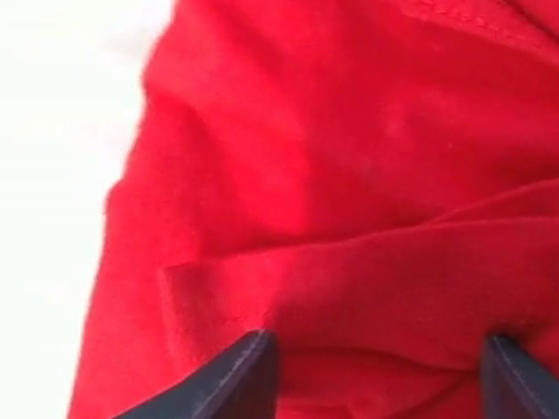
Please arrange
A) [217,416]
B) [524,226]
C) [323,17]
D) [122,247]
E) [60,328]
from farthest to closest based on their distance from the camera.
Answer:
[60,328] → [122,247] → [323,17] → [524,226] → [217,416]

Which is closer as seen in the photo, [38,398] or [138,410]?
[138,410]

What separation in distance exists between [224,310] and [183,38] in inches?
2.41

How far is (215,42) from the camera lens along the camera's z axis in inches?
6.18

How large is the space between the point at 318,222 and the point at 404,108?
30 millimetres

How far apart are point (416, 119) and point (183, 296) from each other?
0.062 m

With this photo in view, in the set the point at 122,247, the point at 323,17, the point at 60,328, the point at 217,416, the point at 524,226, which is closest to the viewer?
the point at 217,416

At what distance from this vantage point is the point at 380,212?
5.64 inches

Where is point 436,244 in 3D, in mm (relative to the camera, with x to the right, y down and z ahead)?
(30, 7, 132)

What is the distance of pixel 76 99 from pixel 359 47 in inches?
3.17

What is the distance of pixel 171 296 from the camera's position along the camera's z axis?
0.156 m

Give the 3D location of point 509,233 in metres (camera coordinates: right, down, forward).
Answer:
(0.043, 0.004, 0.127)

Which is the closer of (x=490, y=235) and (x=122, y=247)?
(x=490, y=235)

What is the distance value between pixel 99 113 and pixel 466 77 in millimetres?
96

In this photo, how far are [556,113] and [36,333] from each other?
147 mm

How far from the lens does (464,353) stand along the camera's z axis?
133mm

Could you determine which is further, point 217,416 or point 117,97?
point 117,97

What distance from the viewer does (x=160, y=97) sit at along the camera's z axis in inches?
6.53

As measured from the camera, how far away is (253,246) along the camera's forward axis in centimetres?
15.5

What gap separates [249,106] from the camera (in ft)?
0.501

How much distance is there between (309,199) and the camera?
149mm

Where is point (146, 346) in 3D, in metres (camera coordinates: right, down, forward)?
(-0.031, 0.032, 0.168)

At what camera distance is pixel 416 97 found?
141 millimetres
